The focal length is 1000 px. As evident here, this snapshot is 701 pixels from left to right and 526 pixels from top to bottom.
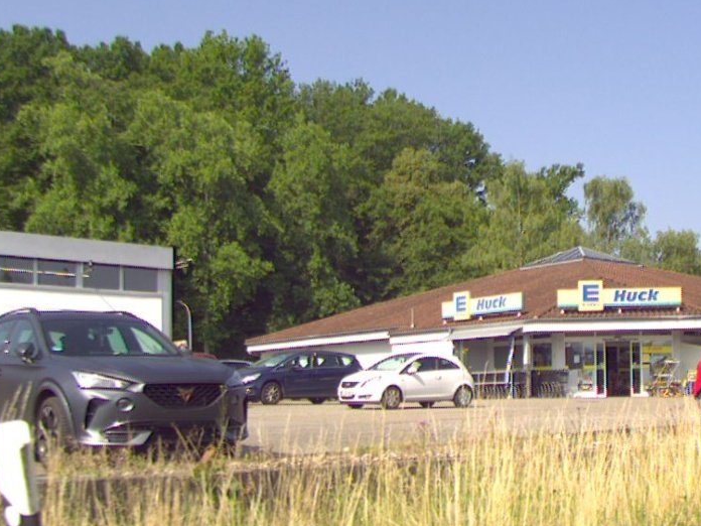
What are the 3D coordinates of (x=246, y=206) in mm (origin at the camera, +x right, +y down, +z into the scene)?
(-7935, -4075, 79323)

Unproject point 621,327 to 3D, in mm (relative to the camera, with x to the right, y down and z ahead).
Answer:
(11585, 2633, 41788)

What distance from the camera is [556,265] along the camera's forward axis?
54172mm

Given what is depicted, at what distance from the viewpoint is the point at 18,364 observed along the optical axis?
9844 millimetres

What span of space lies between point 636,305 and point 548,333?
3.96 m

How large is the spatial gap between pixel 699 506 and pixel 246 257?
71786mm

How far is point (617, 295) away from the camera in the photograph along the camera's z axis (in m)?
38.5

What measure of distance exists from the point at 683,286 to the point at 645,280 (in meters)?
1.98

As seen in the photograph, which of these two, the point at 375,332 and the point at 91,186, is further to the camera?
the point at 91,186

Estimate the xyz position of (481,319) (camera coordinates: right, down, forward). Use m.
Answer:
(5.46, 2.26, 40.87)

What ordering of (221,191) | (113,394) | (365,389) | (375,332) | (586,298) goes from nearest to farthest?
(113,394) < (365,389) < (586,298) < (375,332) < (221,191)

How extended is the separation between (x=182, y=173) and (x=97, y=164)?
669 centimetres

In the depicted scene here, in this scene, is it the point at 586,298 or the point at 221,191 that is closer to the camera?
the point at 586,298

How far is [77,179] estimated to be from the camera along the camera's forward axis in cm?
7627

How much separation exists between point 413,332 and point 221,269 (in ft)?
111

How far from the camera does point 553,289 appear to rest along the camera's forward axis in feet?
145

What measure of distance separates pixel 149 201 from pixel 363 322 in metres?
32.0

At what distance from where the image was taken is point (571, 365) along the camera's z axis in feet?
145

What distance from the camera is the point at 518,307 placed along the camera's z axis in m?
41.2

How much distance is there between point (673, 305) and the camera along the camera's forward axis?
3861 cm

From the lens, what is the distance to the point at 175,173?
78.8m

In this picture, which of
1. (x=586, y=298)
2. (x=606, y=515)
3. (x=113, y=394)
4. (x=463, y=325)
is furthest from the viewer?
(x=463, y=325)

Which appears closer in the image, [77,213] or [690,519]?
[690,519]
